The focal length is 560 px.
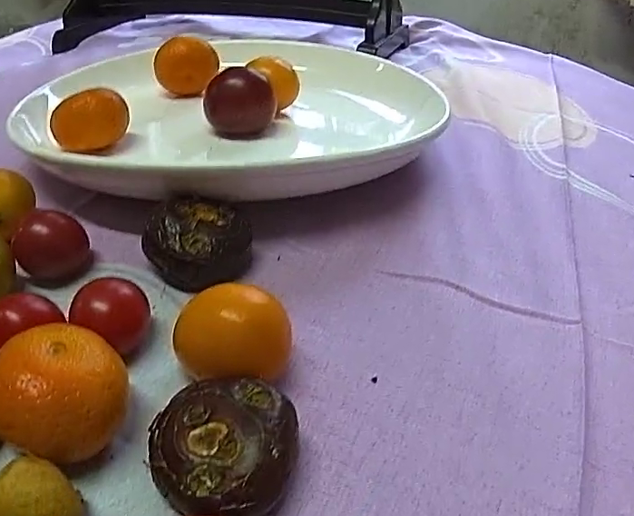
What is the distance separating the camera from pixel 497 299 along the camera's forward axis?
227 millimetres

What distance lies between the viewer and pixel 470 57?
20.38 inches

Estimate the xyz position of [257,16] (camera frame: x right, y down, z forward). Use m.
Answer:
(-0.049, -0.256, 0.550)

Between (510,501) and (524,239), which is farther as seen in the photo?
(524,239)

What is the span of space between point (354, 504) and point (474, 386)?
0.066 meters

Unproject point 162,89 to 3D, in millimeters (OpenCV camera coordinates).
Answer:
(-106, -129, 393)

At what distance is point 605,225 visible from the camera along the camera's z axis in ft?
0.945

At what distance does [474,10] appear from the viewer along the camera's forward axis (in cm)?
103.0

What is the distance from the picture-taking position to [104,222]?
0.252m

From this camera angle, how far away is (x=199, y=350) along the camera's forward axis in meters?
0.161

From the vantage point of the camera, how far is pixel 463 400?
7.11 inches

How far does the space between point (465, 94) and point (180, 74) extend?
21.7cm

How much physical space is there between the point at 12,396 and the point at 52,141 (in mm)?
216

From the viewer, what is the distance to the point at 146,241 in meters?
0.214

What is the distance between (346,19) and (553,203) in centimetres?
30.9

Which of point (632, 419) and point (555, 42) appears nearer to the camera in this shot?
point (632, 419)

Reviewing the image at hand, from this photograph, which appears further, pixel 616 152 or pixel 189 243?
pixel 616 152
